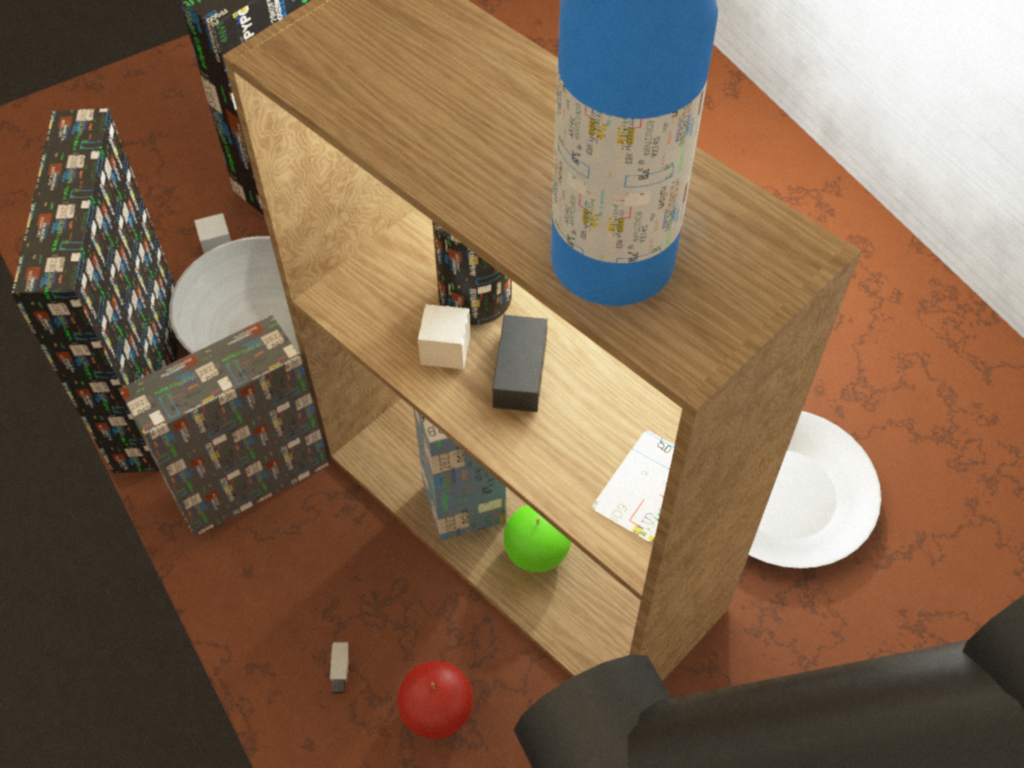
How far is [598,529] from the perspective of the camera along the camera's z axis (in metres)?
0.928

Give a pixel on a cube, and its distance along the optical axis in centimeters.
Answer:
[444, 336], 98.5 centimeters

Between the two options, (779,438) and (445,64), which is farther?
(779,438)

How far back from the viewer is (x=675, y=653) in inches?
43.70

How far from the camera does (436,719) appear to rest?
1074 millimetres

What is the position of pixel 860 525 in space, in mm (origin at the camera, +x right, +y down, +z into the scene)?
(356, 144, 1220)

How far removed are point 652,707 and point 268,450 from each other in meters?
0.594

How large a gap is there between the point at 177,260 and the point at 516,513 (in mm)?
556

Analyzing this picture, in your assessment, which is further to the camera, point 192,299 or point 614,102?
point 192,299

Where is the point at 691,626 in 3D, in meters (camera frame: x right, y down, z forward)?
(0.163, 0.220, 1.087)

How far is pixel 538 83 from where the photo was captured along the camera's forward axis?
81.5 centimetres

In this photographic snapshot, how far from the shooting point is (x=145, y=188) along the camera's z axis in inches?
59.25

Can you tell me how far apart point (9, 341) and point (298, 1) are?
51.18 inches

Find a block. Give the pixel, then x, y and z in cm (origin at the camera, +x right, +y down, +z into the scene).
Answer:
(212,232), at (-35.5, -18.0, 141.9)

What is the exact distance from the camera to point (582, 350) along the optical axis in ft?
3.354

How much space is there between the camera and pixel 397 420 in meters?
1.302

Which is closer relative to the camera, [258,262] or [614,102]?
[614,102]

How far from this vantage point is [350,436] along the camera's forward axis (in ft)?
4.208

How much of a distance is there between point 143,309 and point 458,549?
16.02 inches
